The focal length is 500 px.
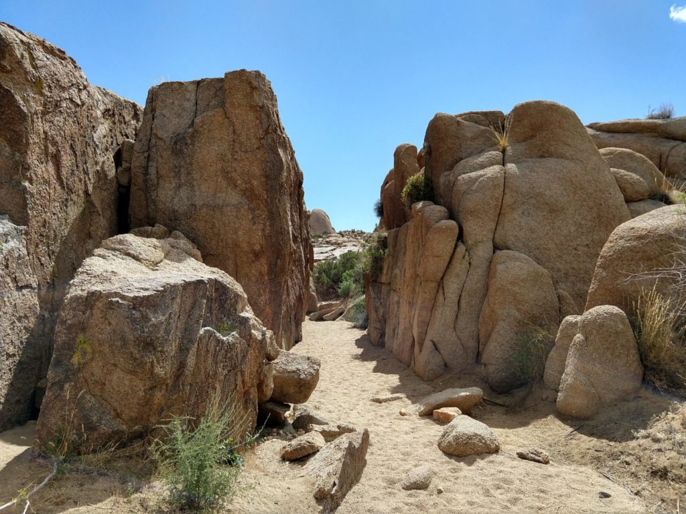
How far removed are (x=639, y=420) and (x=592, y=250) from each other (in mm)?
3502

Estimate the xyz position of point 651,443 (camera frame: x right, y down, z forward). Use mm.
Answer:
(2743, 1659, 4434)

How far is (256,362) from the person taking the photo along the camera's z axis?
17.0 feet

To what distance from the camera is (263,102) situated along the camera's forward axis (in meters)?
8.30

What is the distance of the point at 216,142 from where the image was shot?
26.3ft

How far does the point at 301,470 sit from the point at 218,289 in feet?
6.17

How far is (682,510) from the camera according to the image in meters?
3.70

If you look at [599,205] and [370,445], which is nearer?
[370,445]

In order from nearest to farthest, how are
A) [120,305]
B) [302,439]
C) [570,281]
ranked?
[120,305] → [302,439] → [570,281]

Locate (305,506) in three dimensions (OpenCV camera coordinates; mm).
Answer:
(-292, 1931, 3848)

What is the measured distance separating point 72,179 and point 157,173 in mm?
1816

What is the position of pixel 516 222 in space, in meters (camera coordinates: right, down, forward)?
(2.76, -0.55, 7.93)

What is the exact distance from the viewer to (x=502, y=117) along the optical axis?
31.9 ft

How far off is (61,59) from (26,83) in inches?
35.1

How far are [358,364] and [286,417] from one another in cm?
444

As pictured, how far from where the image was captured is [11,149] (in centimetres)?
507

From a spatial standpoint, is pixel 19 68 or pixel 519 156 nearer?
pixel 19 68

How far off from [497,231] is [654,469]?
4468 millimetres

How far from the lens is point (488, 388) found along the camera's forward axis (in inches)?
280

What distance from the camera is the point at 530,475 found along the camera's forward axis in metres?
4.49

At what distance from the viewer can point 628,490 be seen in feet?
13.4

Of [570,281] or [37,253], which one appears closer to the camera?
[37,253]

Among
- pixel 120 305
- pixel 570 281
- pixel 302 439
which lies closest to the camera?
pixel 120 305
